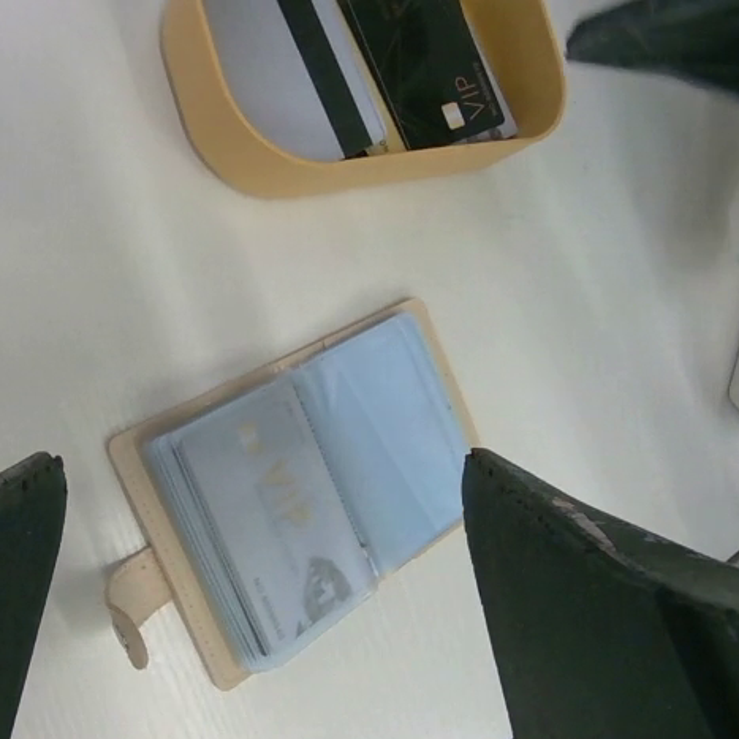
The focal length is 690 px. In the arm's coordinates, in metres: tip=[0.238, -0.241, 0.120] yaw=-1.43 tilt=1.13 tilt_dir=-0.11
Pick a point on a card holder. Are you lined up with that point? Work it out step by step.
Card holder: pixel (345, 375)
Where the gripper would land if lowered vertically: (124, 484)
Offset right in the image ≈ 0.090 m
Offset up in the image ≈ 0.045 m
Image right, in the arm's axes = (cos(yaw), sin(yaw)) = (cos(-1.43), sin(-1.43)) = (0.140, -0.990)
Image up, in the arm's axes = (-sin(yaw), cos(yaw)) = (0.990, 0.140)
Move = offset right × image right + offset up × image up = 0.090 × (0.140, -0.990) + 0.045 × (0.990, 0.140) = (0.057, -0.083) m
Target = tip + move = (0.238, -0.241) + (0.057, -0.083) = (0.295, -0.324) m
Distance to move = √(0.057² + (-0.083)²) = 0.101 m
Lined up (within 0.02 m)? 0.101 ≥ 0.02, so no
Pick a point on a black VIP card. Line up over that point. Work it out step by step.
Black VIP card: pixel (415, 40)
Where the gripper would land if lowered vertically: (124, 484)
Offset right in the image ≈ 0.111 m
Offset up in the image ≈ 0.188 m
Image right, in the arm's axes = (cos(yaw), sin(yaw)) = (cos(-1.43), sin(-1.43)) = (0.140, -0.990)
Image up, in the arm's axes = (-sin(yaw), cos(yaw)) = (0.990, 0.140)
Move = offset right × image right + offset up × image up = 0.111 × (0.140, -0.990) + 0.188 × (0.990, 0.140) = (0.202, -0.084) m
Target = tip + move = (0.238, -0.241) + (0.202, -0.084) = (0.440, -0.325) m
Distance to move = √(0.202² + (-0.084)²) = 0.219 m
Lined up before the move (within 0.02 m)? 0.219 ≥ 0.02, so no
